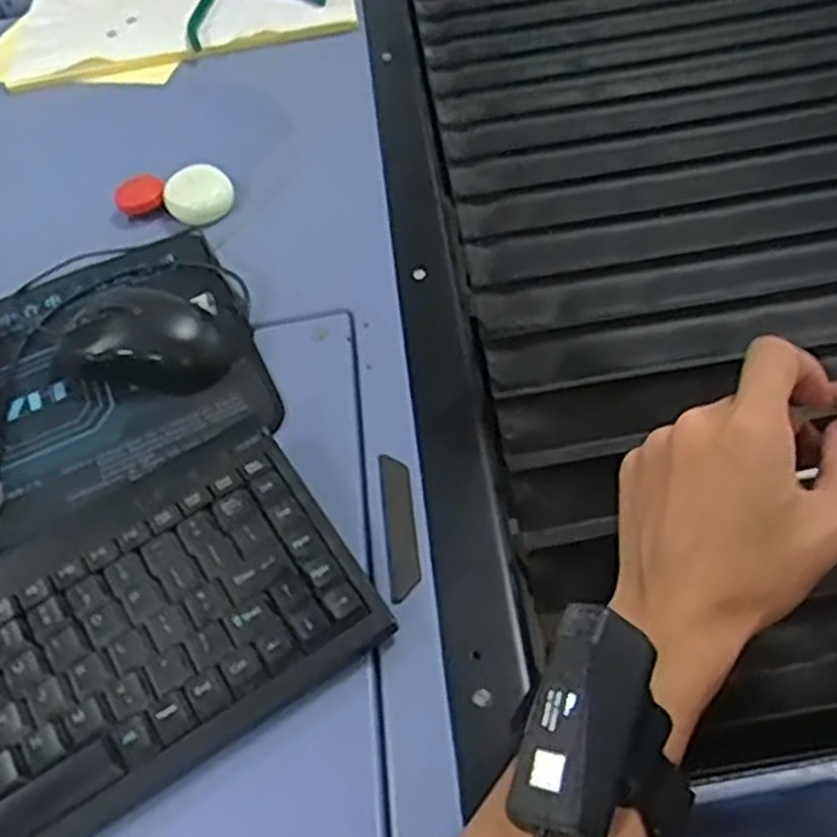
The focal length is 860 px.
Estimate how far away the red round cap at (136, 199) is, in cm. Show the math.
Edges: (113, 196), (163, 196)
Real size ≈ 3.9 cm
Size in the image = 163 - 113 = 50 px
Depth = focal length * real size / size in the image = 860 * 3.9 / 50 = 67.1 cm
